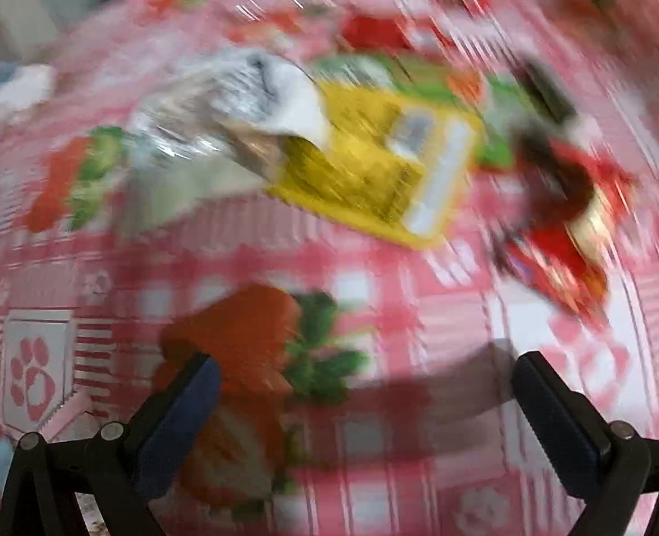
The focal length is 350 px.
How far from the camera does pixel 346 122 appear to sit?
14.7 cm

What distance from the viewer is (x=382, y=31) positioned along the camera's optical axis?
0.636ft

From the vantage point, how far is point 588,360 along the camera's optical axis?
0.102 m

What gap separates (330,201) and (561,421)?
0.365 feet

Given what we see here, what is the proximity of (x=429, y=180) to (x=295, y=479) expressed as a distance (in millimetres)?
122

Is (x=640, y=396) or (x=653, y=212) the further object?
(x=653, y=212)

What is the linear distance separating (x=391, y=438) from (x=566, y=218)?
0.340 feet

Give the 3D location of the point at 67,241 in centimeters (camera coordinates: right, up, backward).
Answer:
(-14.3, 1.3, -14.8)

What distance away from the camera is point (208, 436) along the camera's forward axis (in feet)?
0.352

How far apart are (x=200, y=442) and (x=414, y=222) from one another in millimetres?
113

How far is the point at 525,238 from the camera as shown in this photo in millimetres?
114

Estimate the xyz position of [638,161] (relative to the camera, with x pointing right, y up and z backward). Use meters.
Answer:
(0.177, 0.061, -0.134)

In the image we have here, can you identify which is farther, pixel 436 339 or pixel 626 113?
pixel 626 113

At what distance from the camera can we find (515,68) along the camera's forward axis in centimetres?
17.0

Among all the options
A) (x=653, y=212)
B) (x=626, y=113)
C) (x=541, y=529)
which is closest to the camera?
(x=541, y=529)

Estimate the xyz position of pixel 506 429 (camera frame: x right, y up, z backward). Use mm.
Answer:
(59, -56, -98)

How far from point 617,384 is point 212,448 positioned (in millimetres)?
154

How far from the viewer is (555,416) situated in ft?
0.233

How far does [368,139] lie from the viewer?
0.468 ft

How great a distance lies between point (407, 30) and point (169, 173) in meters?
0.177

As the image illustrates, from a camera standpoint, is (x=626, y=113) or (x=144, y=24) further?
(x=144, y=24)

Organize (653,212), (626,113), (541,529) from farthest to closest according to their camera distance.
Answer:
(626,113)
(653,212)
(541,529)

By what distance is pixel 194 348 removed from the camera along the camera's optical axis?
0.120 metres
